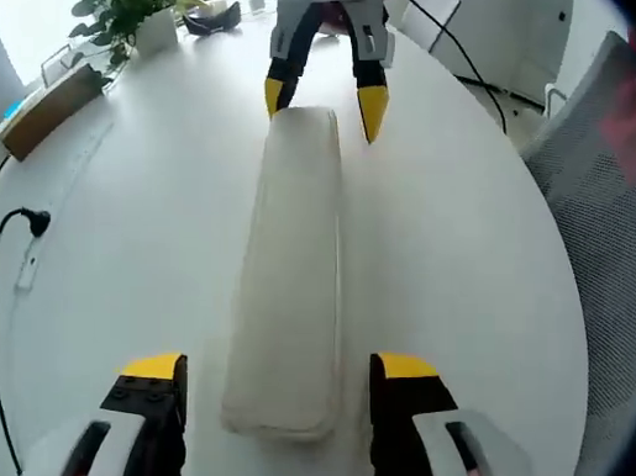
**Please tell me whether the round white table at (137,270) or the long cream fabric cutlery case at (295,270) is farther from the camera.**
the round white table

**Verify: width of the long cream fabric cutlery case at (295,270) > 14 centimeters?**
nope

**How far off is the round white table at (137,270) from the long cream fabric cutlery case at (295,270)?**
5.3 inches

